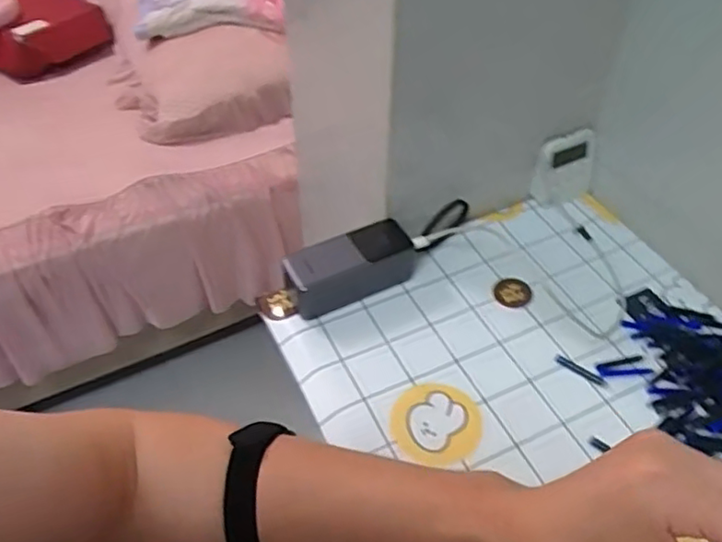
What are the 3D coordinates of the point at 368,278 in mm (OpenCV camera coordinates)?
(8, 8, 637)

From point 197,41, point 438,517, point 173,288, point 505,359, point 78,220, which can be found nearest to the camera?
point 438,517

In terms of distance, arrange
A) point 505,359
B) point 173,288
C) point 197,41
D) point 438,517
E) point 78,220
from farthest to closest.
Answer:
point 197,41, point 173,288, point 78,220, point 505,359, point 438,517

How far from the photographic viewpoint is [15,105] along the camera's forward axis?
1.371m

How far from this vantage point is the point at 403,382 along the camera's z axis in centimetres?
58.5

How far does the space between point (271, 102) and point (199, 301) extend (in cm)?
42.1

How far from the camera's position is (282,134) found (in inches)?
48.13

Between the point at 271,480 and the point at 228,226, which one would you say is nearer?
the point at 271,480

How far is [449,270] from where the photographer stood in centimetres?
67.9

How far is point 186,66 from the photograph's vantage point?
1.364 meters

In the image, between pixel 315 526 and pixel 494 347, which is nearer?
pixel 315 526

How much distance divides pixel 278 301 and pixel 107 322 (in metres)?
0.654

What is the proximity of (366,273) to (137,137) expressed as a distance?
31.34 inches

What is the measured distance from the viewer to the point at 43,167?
4.119 feet

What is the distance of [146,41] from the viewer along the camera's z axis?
1.334 m

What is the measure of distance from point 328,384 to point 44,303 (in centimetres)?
72.9

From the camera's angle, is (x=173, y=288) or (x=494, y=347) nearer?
(x=494, y=347)

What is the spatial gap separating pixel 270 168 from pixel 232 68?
0.318 m

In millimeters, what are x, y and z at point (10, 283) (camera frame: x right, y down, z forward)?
(-590, 21, 1051)

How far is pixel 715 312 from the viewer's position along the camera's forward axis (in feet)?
2.101

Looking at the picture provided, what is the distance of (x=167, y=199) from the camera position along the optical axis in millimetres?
1118

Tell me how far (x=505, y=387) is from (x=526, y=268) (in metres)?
0.157

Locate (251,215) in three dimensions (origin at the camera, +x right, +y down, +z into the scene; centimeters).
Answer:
(-20.2, -10.3, 116.4)
